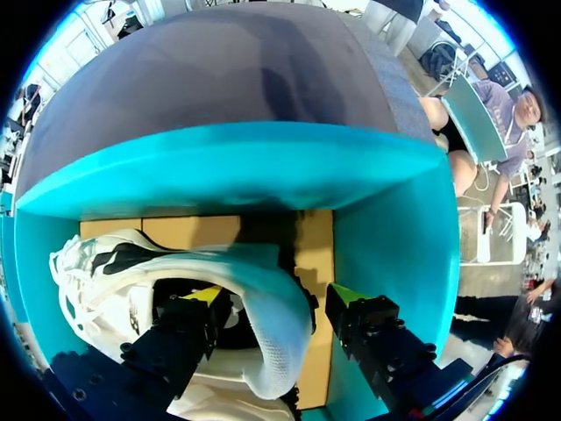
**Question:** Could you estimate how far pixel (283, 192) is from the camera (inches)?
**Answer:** 4.1

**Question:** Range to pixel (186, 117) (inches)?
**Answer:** 7.5

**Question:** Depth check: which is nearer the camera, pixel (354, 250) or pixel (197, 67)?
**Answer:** pixel (354, 250)

